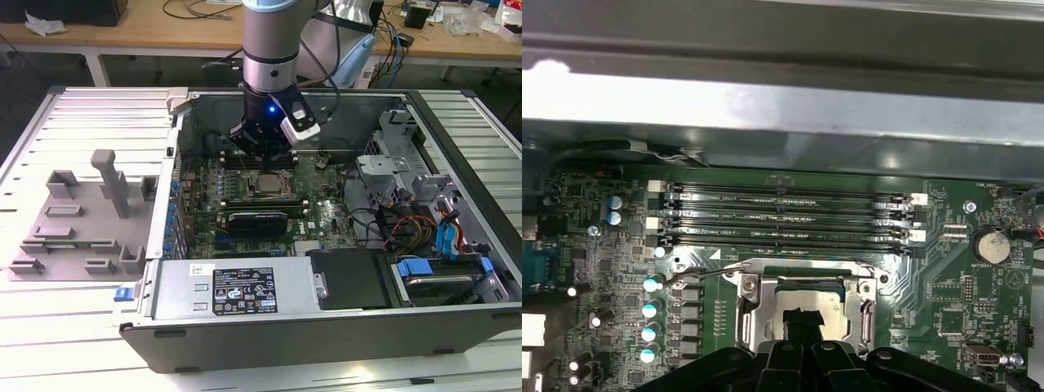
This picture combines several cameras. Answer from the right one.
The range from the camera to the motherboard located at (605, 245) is 195 mm.
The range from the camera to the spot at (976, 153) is 117 mm.
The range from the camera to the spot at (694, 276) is 193 mm.
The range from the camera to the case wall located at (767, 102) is 48 mm.
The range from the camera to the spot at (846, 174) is 195 mm.
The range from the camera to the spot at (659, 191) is 180 mm.
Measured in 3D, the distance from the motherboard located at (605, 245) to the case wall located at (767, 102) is 187 mm.
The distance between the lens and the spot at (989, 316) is 204 mm.
